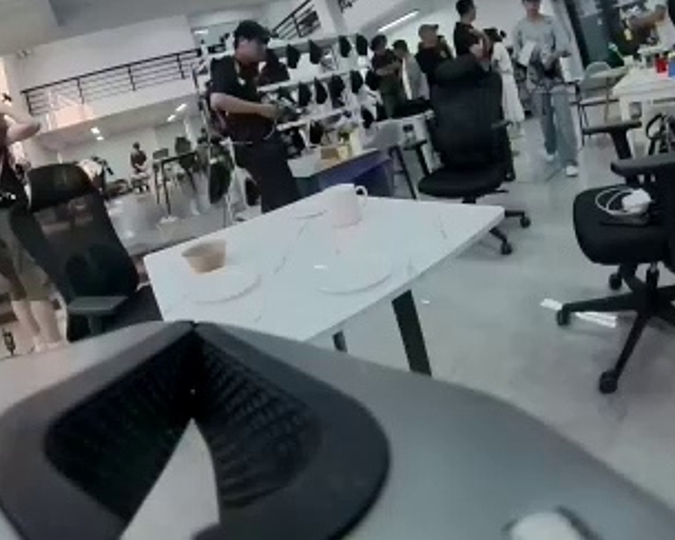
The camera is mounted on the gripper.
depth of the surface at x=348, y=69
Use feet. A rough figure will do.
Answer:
approx. 11 ft
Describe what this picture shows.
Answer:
A busy indoor workspace with a white table holding a mug, a bowl and plates, black office chairs around it, people standing in the background, and part of a grey and black device in the foreground.
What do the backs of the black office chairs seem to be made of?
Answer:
They seem to be made of mesh fabric.
